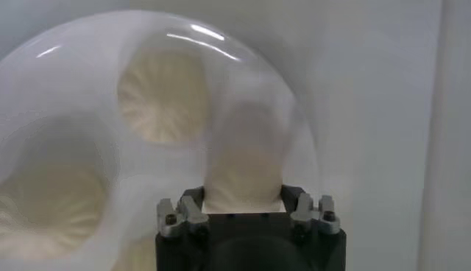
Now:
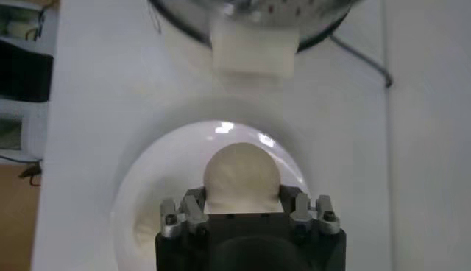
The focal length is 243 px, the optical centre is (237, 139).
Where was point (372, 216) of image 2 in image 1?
[399, 175]
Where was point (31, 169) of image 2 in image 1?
out of view
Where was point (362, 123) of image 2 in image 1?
[399, 32]
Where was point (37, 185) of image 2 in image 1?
out of view
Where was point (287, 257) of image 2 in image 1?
on the gripper
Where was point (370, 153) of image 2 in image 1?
[406, 81]
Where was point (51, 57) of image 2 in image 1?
out of view
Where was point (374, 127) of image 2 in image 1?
[416, 39]
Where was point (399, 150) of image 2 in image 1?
[453, 76]
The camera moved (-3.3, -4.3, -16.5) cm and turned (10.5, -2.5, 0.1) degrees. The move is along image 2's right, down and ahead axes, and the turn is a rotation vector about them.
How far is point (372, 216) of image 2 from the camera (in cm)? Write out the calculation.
In image 1: (399, 175)
Lens distortion: small
With the camera's turn undone = (399, 175) rotated by (-10.5, 2.5, -0.1) degrees = (423, 224)
Shift in x = 423 - 372 = 51 px
Pixels from centre = 423 - 237 = 186 px
Depth = (focal length · move right - pixels from centre · move ahead) / shift = (243 · (-3.3) - 186 · (-16.5)) / 51 = (-801.9 - (-3069)) / 51 = 2267.1 / 51 = 44.5 cm
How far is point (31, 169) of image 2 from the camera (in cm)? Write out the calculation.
In image 1: out of view, so can't triangulate
Estimated depth ≈ 89.6 cm
